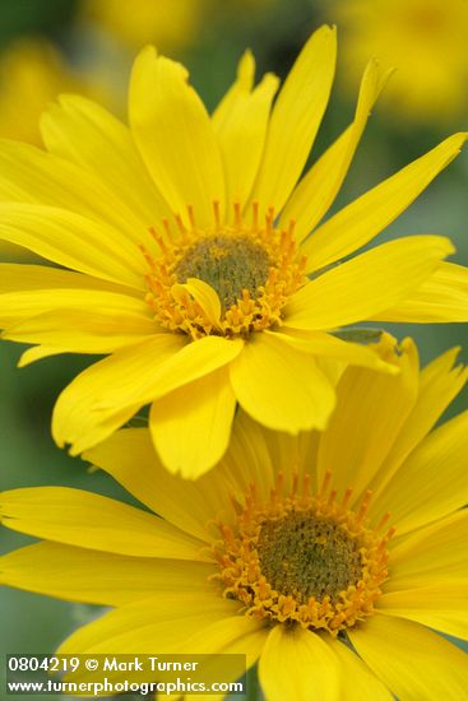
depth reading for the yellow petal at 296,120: 26 cm
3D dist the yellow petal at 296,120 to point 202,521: 6 cm
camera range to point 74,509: 23 cm
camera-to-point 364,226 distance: 24 cm
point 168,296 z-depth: 25 cm
